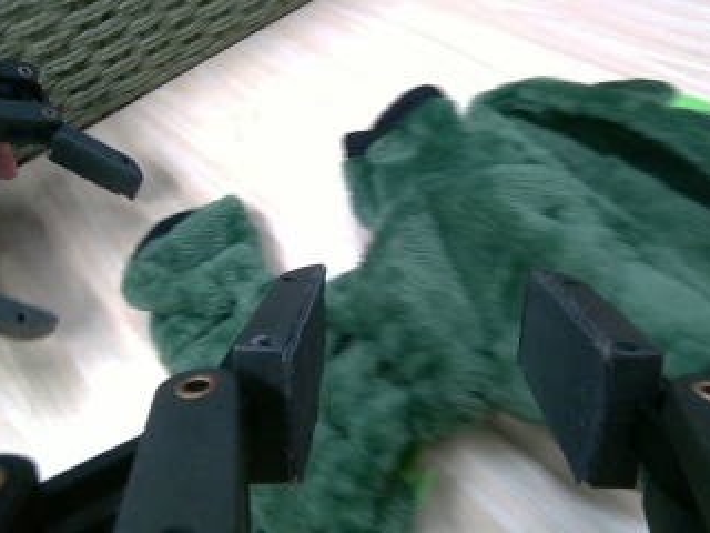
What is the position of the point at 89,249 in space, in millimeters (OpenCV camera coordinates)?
(-137, -9, 254)

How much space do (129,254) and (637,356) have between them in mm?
238

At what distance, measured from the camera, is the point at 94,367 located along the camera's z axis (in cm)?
21.3

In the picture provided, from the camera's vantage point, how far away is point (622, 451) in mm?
70

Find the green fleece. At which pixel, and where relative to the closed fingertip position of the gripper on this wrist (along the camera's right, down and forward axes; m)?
[573, 189], offset (0.068, -0.035, 0.064)

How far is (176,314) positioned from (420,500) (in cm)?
11.8

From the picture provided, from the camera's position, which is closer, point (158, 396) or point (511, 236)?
point (158, 396)

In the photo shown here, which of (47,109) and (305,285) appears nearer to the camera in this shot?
(305,285)

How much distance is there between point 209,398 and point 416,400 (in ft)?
0.308

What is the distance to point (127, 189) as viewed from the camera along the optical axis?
24.5 centimetres

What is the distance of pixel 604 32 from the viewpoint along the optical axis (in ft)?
0.892

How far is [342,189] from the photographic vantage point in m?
0.242

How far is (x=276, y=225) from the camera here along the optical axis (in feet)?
0.781

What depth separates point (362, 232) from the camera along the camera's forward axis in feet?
0.738

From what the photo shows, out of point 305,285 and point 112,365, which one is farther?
point 112,365

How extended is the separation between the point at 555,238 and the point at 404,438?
8.1cm

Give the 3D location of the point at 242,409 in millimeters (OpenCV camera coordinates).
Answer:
(-15, 20, 66)

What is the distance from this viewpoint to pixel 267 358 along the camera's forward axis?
0.070 metres
